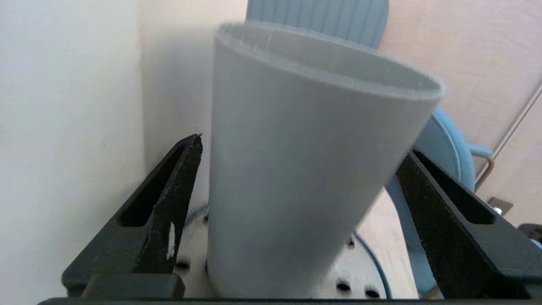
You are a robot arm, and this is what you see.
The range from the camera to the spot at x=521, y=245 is 0.075 m.
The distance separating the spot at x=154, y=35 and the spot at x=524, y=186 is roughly 1.526 m.
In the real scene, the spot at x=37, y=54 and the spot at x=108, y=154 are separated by 0.039 m, point to point.
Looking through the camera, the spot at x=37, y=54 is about 0.077 m away.
